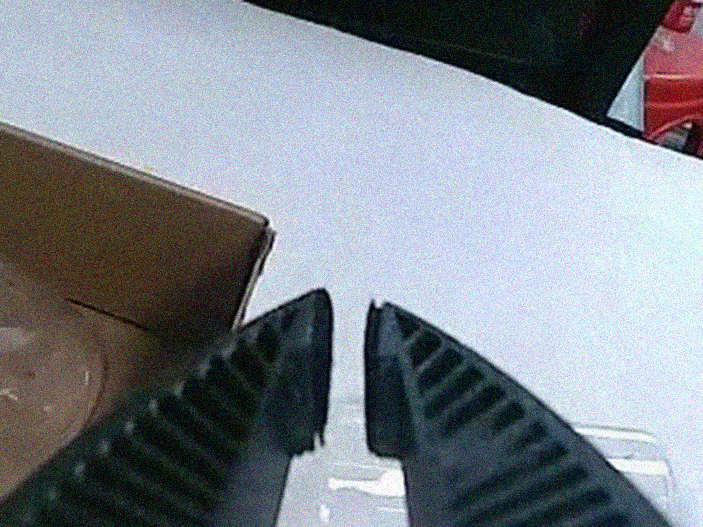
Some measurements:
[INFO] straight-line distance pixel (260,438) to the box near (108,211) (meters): 0.170
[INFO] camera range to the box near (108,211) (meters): 0.269
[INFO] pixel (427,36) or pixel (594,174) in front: pixel (594,174)
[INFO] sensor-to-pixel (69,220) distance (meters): 0.275
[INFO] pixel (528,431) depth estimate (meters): 0.104
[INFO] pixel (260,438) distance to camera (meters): 0.111
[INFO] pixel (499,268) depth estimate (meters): 0.361
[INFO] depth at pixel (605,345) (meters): 0.344
